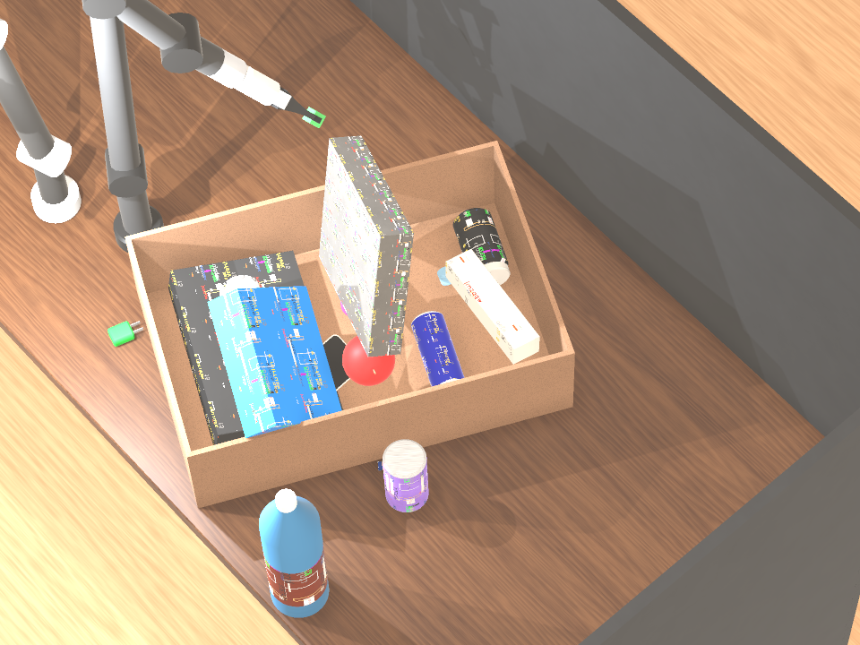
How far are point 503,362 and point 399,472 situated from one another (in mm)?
320

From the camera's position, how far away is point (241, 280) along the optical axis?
445.9 cm

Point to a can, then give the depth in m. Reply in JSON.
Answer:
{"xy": [436, 348], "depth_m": 4.487}

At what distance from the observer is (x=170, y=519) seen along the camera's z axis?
212.38 inches

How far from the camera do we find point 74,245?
466.4 centimetres

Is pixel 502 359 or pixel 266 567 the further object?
pixel 502 359

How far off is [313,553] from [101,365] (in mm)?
582

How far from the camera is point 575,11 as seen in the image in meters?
4.229

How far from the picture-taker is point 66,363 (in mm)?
4555

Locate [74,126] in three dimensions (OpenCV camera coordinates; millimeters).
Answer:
(-586, -323, 4778)

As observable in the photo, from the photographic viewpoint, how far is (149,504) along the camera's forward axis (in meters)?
5.410

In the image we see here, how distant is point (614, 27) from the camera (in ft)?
13.654

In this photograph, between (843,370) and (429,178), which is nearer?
(843,370)

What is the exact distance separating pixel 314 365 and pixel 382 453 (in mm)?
185

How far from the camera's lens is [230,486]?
4.393 meters

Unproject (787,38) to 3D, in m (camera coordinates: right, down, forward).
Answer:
(0.729, -0.579, 5.904)

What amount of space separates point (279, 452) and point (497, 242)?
520mm
